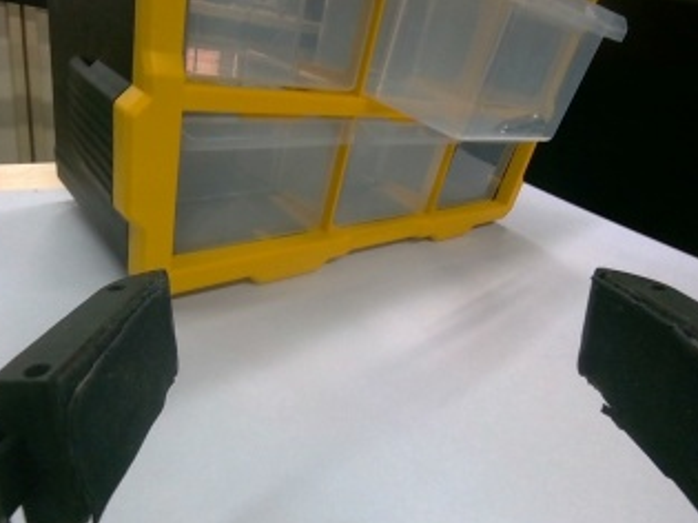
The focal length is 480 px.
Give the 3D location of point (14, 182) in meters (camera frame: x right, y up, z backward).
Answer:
(-0.258, 0.061, -0.358)

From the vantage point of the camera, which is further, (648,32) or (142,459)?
(648,32)

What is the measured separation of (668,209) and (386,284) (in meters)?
1.12

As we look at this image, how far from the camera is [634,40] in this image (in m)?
1.17

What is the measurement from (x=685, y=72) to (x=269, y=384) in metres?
1.28

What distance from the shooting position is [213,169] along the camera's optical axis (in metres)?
0.26

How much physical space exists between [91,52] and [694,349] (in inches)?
10.82

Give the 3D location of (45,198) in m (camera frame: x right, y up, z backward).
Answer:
(-0.218, 0.045, -0.334)

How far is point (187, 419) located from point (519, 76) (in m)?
0.24

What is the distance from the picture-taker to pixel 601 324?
8.9cm

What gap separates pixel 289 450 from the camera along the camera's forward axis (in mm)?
205

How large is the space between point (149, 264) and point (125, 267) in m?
0.04

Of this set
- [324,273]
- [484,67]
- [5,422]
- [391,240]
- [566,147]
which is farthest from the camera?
[566,147]

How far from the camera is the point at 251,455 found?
0.20 meters

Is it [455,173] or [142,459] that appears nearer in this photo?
[142,459]

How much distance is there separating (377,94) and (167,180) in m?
0.14

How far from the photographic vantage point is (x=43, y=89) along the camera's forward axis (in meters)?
1.20

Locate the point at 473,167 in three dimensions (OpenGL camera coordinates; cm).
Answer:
(11.4, 8.7, -45.0)

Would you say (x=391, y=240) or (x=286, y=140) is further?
(x=391, y=240)

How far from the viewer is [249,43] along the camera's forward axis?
9.14 inches

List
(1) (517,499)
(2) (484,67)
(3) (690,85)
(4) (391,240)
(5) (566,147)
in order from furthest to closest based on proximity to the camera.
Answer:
(5) (566,147) → (3) (690,85) → (4) (391,240) → (2) (484,67) → (1) (517,499)

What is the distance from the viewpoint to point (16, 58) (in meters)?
1.13

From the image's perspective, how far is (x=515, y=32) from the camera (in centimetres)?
24.0
